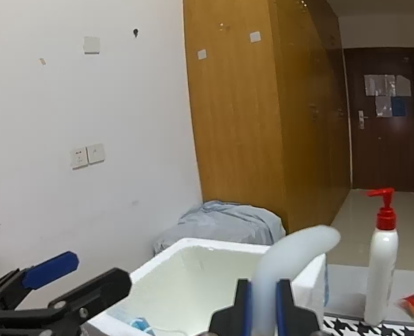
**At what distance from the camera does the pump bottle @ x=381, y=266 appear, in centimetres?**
It's about 26.7 cm away.

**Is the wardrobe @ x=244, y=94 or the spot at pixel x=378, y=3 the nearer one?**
The wardrobe @ x=244, y=94.

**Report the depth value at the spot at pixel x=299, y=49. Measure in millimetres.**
Close to 1647 mm.

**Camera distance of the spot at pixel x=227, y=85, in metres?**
Close to 1.511 m.

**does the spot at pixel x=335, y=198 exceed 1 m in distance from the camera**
Yes.

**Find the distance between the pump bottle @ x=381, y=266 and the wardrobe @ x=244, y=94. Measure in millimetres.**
Roughly 1305 mm.

